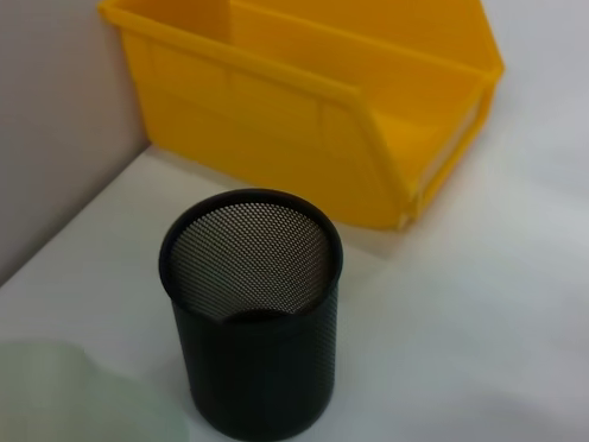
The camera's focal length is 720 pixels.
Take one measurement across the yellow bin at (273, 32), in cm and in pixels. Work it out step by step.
Physical size ≈ 24.5 cm
Opposite edges: (121, 31), (486, 114)
Size in pixels = √((486 − 121)² + (114 − 31)²) = 374 px
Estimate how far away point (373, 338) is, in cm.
41.0
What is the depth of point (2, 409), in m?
0.363
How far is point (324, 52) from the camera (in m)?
0.533
